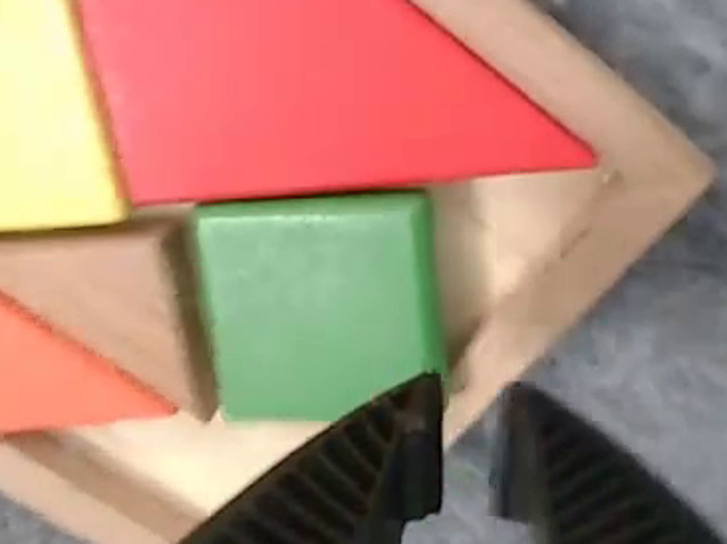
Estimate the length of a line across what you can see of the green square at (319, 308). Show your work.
Actual span ≈ 3.8 cm
Edges: (203, 319), (438, 297)
Span in the image = √((438 - 203)² + (319 - 297)²) = 236 px
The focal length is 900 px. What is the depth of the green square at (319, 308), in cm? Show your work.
Distance from the camera = focal length · actual span / span in the image = 900 · 3.8 / 236 = 14.5 cm
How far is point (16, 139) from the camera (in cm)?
13.2
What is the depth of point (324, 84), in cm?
12.9
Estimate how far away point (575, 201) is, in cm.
14.3
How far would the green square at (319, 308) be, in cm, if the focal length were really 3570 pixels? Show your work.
Distance from the camera = focal length · actual span / span in the image = 3570 · 3.8 / 236 = 57.5 cm
